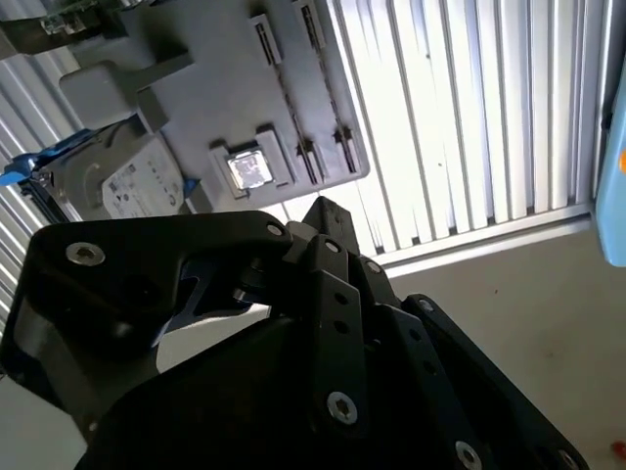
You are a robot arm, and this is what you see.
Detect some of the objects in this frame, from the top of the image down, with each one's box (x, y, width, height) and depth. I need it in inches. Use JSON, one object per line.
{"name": "light blue plastic object", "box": [596, 64, 30, 203], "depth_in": 13.6}
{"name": "hard drive", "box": [20, 119, 168, 103], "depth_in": 11.1}
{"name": "silver computer chip", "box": [228, 150, 45, 40], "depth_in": 14.0}

